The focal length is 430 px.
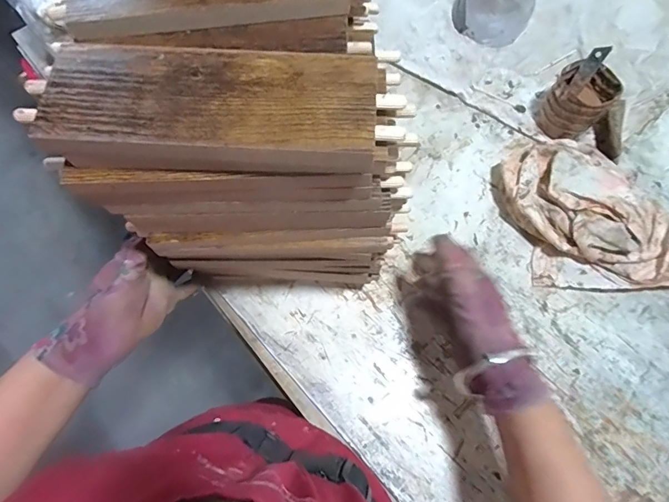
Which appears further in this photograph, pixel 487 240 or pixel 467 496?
pixel 487 240

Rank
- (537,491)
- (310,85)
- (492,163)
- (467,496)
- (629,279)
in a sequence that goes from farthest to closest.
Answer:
(492,163) → (629,279) → (467,496) → (537,491) → (310,85)

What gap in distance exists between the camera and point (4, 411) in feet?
1.056

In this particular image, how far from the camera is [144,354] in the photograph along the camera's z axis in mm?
1274

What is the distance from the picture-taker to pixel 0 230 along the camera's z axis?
5.133 ft

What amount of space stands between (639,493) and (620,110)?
1.345 ft

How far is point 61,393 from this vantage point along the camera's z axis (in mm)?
340

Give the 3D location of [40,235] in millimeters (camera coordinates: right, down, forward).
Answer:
(-1087, -59, 1593)

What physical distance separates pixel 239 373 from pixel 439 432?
98.2cm

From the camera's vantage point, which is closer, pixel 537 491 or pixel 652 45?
pixel 537 491

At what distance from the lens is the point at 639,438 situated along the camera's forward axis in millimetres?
435

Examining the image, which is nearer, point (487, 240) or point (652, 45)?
point (487, 240)

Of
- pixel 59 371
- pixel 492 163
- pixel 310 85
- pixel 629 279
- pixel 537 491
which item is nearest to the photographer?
pixel 310 85

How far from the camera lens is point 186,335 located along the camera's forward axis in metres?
1.300

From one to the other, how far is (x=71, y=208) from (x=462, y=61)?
5.144 ft

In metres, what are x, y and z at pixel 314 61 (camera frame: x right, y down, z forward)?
(-0.011, -0.106, 0.242)

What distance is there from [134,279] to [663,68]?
699 millimetres

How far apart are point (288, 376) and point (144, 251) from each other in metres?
0.193

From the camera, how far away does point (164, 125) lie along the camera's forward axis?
0.231 meters

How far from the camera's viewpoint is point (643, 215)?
482mm

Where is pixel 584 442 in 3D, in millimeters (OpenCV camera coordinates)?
(252, 194, 434)

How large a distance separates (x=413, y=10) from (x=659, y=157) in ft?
1.256

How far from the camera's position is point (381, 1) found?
25.15 inches
